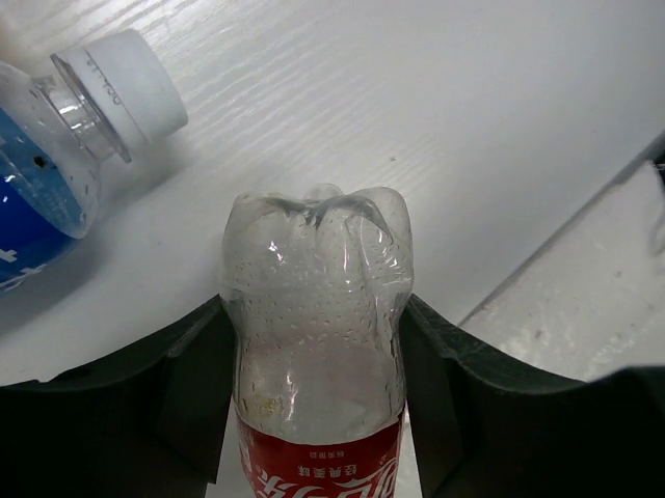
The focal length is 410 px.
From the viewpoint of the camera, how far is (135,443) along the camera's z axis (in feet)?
0.231

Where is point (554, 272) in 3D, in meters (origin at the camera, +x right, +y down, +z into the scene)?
(0.127, 0.010, 0.235)

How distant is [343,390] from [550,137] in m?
0.184

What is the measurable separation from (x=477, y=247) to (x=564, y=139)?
0.079m

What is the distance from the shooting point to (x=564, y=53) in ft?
0.694

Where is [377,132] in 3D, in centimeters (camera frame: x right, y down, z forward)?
(1.9, -5.5, 18.1)

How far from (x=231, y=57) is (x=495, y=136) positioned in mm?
132

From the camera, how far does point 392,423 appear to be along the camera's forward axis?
0.389 ft

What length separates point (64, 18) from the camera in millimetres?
134

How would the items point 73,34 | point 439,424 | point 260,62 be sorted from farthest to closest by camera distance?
point 260,62 → point 73,34 → point 439,424

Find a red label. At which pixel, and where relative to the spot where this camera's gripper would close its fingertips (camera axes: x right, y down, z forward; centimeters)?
[320, 468], offset (0.2, 4.3, -3.8)

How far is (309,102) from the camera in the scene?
16.8 centimetres

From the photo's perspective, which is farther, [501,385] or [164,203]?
[164,203]

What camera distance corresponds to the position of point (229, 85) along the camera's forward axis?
0.156 m

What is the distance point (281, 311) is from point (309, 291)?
1.0 centimetres

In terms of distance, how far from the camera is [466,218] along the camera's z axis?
8.14 inches

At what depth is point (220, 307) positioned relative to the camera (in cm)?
12.5

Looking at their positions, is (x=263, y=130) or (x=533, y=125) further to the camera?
(x=533, y=125)
